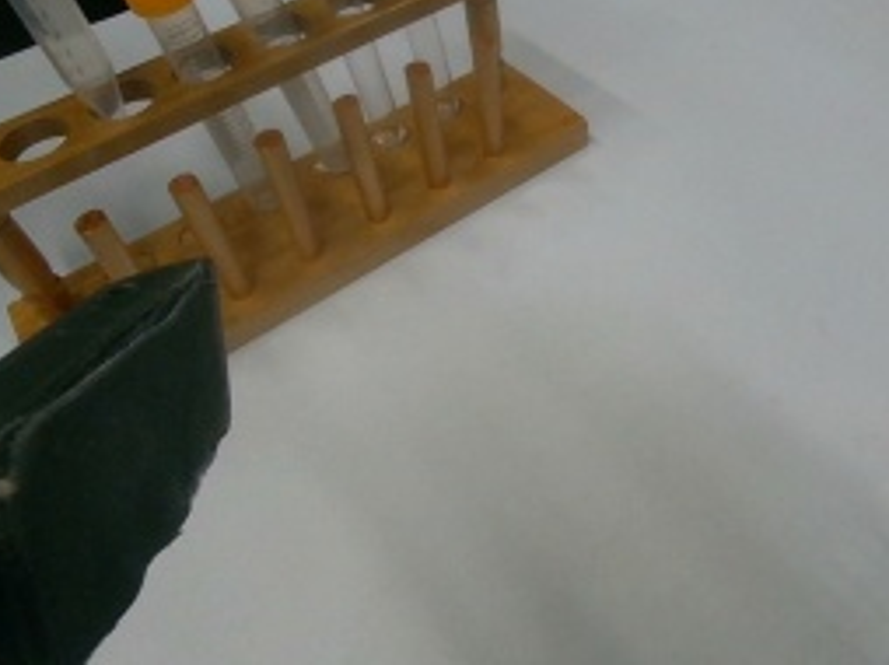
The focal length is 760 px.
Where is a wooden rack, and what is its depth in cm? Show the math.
Position in the image: (288, 253)
Opposite edges: (207, 81), (302, 307)
Size in the image = sqrt((302 - 207)^2 + (307 - 81)^2) = 245 px
Physical size ≈ 8.9 cm
Depth = focal length * physical size / size in the image = 760 * 8.9 / 245 = 27.6 cm
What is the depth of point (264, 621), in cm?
22.0
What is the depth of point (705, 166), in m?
0.34
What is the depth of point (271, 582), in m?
0.23
